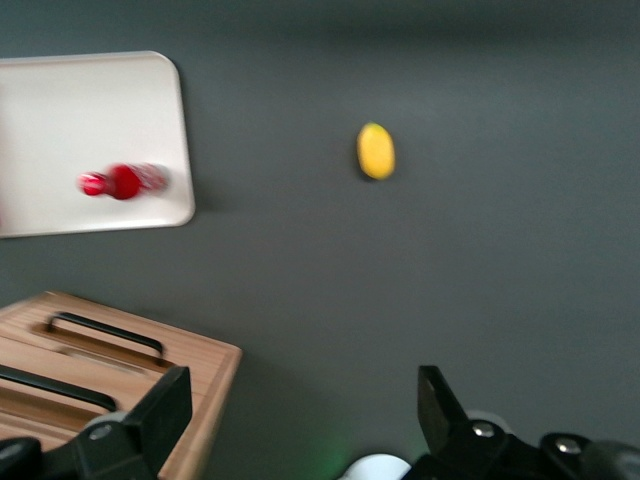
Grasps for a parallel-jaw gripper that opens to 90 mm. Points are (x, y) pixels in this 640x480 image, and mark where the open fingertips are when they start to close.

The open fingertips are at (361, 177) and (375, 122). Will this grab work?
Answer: Yes

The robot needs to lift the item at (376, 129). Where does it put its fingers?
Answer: [[352, 152], [395, 151]]

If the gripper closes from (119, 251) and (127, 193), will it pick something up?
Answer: No

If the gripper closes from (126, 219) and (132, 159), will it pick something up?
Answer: No

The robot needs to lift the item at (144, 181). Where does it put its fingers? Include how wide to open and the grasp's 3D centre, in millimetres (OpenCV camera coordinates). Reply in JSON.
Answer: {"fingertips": [[109, 213], [113, 157]], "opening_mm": 70, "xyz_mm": [-263, -68, 472]}

